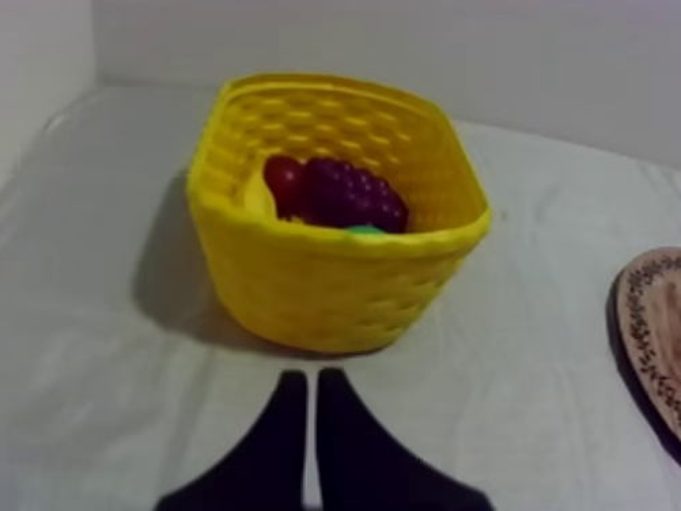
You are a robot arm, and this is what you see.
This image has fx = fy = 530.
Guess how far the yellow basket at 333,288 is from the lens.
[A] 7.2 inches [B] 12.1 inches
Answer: B
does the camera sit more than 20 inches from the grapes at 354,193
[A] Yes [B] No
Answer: B
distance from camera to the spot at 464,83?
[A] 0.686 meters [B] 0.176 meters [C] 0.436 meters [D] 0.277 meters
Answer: A
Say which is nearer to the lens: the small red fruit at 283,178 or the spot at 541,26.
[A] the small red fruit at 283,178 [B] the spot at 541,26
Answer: A
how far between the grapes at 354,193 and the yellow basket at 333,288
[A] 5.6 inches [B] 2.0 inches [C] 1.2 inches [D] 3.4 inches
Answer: A
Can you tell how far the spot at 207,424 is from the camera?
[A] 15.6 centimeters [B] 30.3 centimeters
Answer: B
